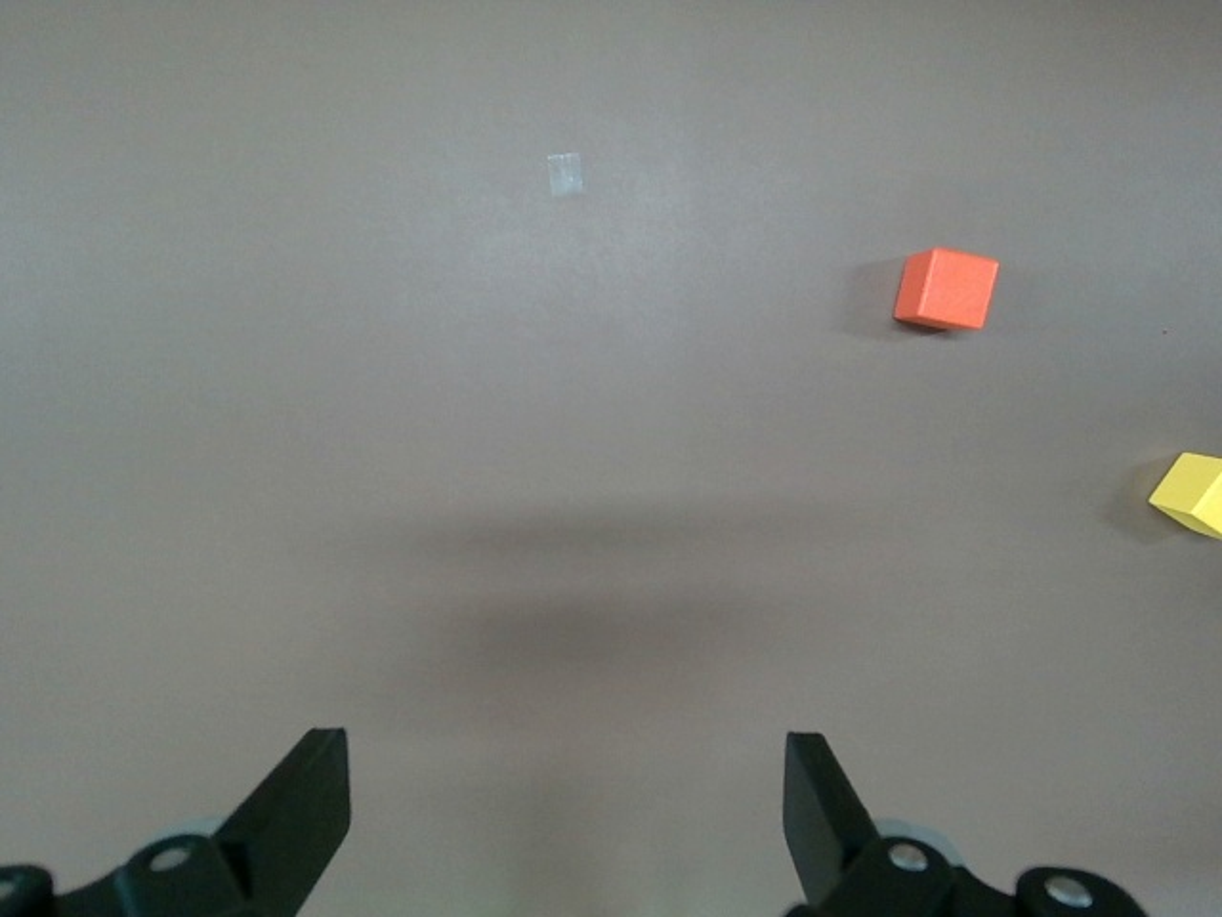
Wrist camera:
Measured from the camera, the orange cube at (944, 289) is 21 inches away.
Measured from the camera, the yellow cube at (1192, 493) is 23 inches away.
Straight-line distance, the yellow cube at (1192, 493) to the orange cube at (944, 289): 11 inches.
